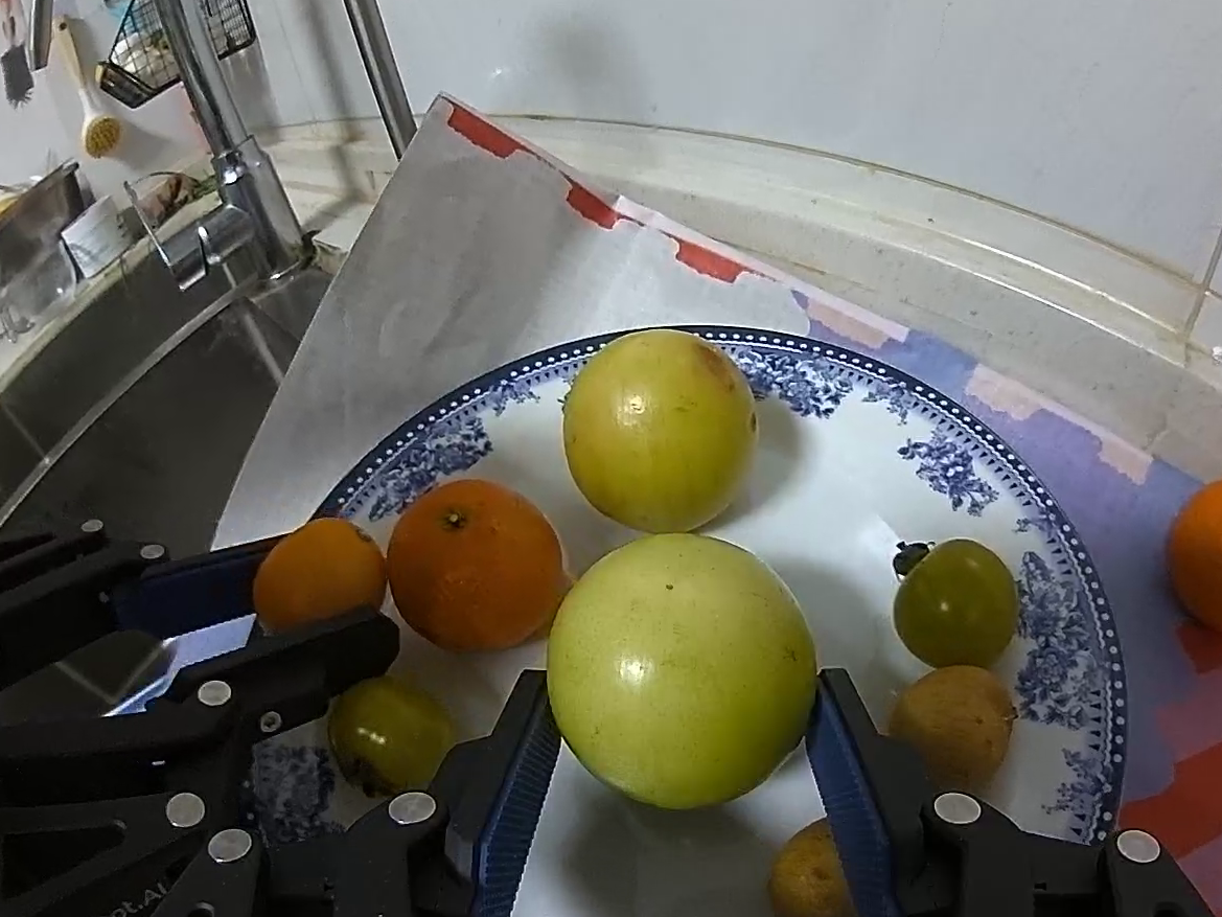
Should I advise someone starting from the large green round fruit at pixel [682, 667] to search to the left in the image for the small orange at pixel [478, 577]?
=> yes
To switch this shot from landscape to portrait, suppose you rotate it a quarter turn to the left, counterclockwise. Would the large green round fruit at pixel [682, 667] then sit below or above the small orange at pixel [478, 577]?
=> above
